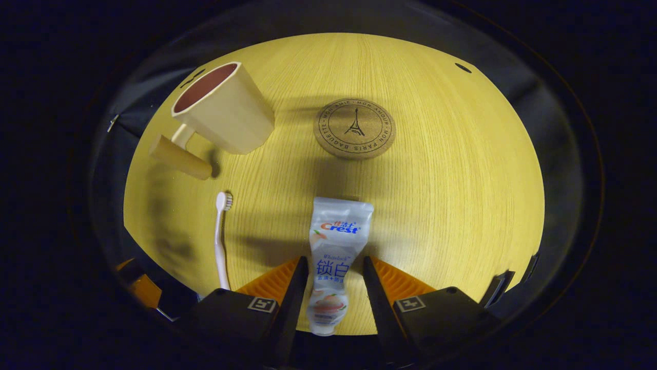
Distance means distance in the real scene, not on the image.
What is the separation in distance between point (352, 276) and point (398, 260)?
0.157ft

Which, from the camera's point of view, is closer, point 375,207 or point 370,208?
point 370,208

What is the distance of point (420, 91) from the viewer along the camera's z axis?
7.27 inches

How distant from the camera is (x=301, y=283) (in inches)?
4.32

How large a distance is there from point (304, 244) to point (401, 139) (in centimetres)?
16.5

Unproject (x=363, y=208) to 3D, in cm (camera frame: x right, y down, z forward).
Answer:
(2.8, 1.7, 13.0)

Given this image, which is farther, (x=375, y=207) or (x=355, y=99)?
(x=355, y=99)

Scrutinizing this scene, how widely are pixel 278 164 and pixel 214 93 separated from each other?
0.109 m

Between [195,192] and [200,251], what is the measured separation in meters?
0.090

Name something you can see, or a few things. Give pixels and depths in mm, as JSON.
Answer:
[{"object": "table", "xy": [461, 169], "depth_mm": 153}, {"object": "coaster", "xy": [354, 129], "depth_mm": 172}, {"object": "toothpaste", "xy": [336, 242], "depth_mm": 125}]

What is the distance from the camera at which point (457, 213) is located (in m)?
0.143

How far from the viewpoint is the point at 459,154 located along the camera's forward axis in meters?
0.157

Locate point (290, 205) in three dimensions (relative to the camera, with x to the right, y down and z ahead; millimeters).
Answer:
(-38, 18, 159)

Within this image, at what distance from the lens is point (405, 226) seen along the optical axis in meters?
0.146

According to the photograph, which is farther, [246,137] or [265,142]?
[265,142]

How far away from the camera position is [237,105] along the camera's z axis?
4.24 inches

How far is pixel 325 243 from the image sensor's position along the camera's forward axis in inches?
4.95

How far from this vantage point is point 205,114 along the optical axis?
90 mm
